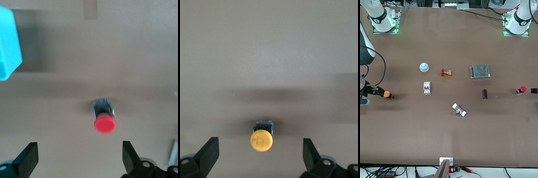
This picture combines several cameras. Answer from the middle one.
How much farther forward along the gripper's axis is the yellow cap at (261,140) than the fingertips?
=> 8.3cm
